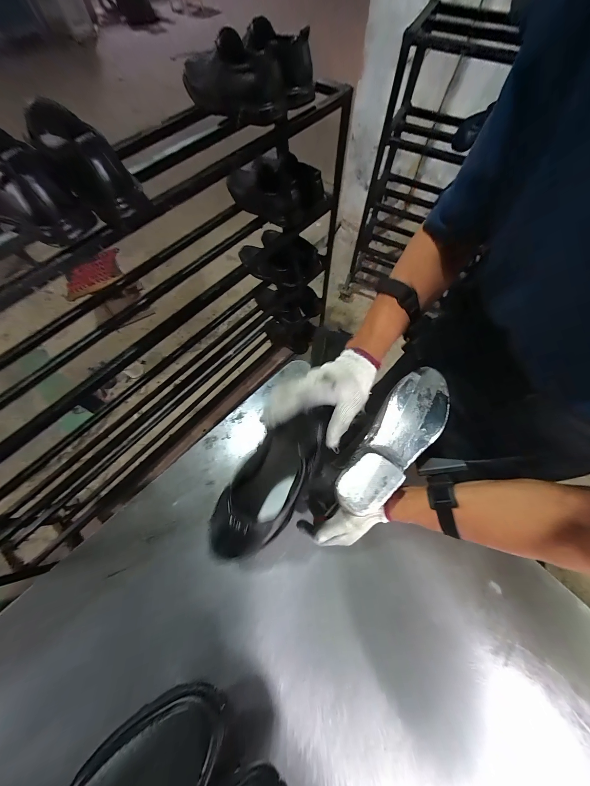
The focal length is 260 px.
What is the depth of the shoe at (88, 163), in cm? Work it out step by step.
Edge pixels: (33, 100), (139, 222)
Actual span parallel to the image plane ≈ 25.9 cm
Span in the image = √((139 - 33)² + (222 - 100)²) = 162 px
Distance from the camera = focal length · actual span / span in the image = 260 · 25.9 / 162 = 41.6 cm
